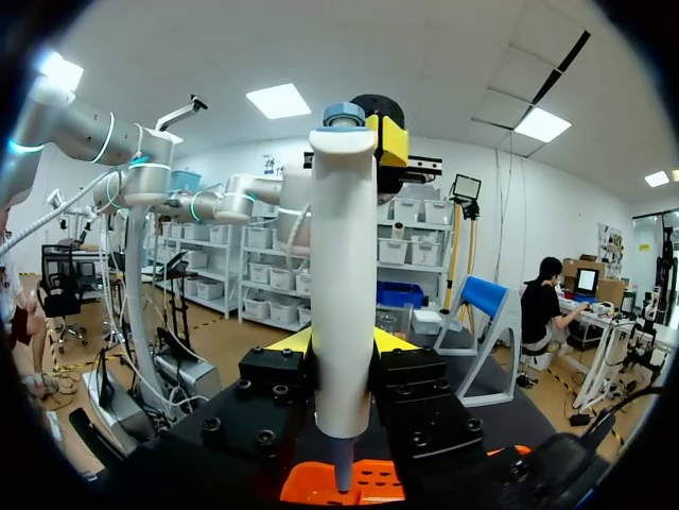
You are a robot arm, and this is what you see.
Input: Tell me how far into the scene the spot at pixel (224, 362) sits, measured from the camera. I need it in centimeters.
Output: That's 156.0 centimeters.
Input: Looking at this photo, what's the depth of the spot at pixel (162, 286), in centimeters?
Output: 298.8 centimeters, roughly.
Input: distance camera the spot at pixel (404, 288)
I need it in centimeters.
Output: 251.3 centimeters.
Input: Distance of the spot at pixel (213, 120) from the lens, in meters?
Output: Roughly 2.370 meters.
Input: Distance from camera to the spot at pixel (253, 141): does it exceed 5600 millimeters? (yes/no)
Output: No.
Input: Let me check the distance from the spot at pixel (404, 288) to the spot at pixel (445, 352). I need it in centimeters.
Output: Approximately 193.6 centimeters.
